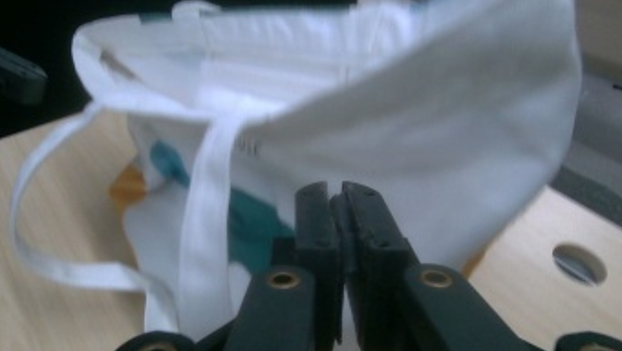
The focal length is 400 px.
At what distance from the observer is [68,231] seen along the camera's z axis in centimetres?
38.5

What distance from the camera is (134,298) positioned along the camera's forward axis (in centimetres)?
33.7

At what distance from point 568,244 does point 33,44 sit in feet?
2.305

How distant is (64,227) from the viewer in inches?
15.24

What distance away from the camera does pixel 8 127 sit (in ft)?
1.701

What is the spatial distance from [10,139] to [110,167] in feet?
0.470

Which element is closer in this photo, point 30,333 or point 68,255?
point 30,333

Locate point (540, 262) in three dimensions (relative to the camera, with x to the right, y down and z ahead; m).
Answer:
(0.231, 0.088, 0.405)

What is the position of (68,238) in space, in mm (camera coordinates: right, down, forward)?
(-238, 62, 379)

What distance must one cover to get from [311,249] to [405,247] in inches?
0.68

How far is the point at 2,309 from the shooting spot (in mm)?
321

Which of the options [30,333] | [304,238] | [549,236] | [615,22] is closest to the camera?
[304,238]

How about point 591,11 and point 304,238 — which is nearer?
point 304,238

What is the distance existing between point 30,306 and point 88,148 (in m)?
0.210

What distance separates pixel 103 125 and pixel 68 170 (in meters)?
0.088

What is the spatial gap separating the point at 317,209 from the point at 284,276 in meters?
0.024

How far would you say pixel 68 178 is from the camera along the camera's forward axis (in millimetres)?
437

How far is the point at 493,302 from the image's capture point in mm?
366

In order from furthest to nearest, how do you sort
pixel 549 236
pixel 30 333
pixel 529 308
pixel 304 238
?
pixel 549 236 > pixel 529 308 > pixel 30 333 > pixel 304 238

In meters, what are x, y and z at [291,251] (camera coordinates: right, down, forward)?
(-0.004, 0.016, 0.084)

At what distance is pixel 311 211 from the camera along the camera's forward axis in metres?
0.089

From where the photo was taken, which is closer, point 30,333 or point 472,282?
point 30,333

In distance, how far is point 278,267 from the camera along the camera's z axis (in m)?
0.071
